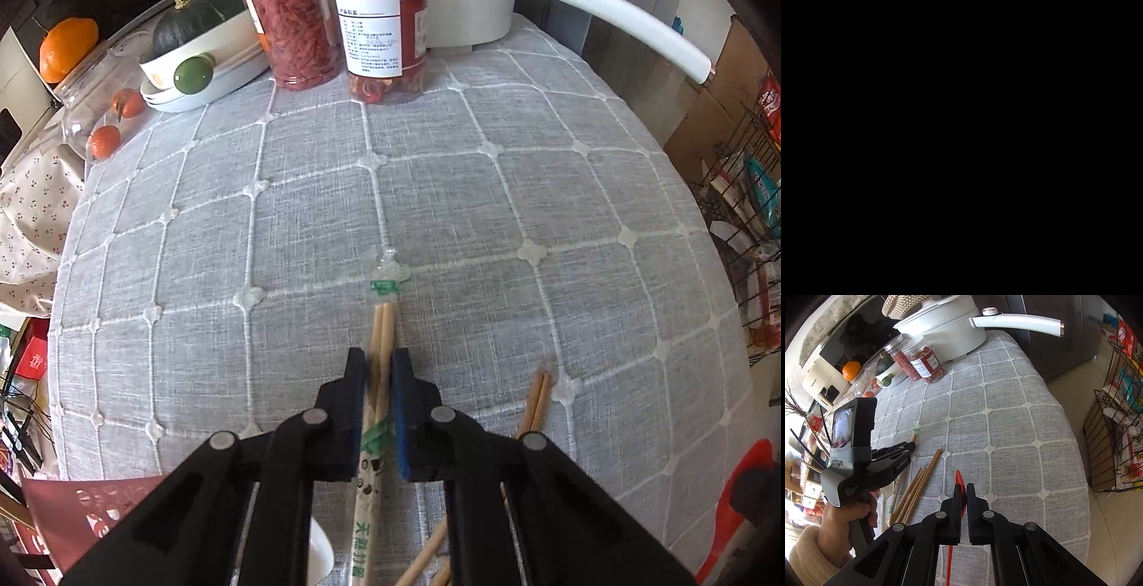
**Question:** Depth of the white spoon at pixel (887, 494) from the viewer (m)?
**Answer:** 0.240 m

**Question:** The loose chopsticks at pixel (917, 487) from the white spoon at pixel (887, 494), distance (m)?
**Answer:** 0.084 m

**Question:** Which one's further back, the loose chopsticks at pixel (917, 487) or the spot at pixel (900, 408)?
**Answer:** The spot at pixel (900, 408)

**Question:** So how far away from us is the spot at pixel (846, 471) in this picture (m)?
**Answer:** 0.097 m

**Question:** Tell me the distance from the viewpoint to the spot at pixel (1041, 547). Measure in m.
**Answer:** 0.050 m

**Question:** Work out how far the spot at pixel (998, 402) is from the camera's viewpoint. Measure in m.
**Answer:** 0.224 m

**Question:** what is distance of the spot at pixel (1017, 397) to the camera
Measure in m.
**Answer:** 0.214 m

**Question:** How do the spot at pixel (1033, 397) and the spot at pixel (952, 385) compare, which is closer to the camera?
**Answer:** The spot at pixel (1033, 397)

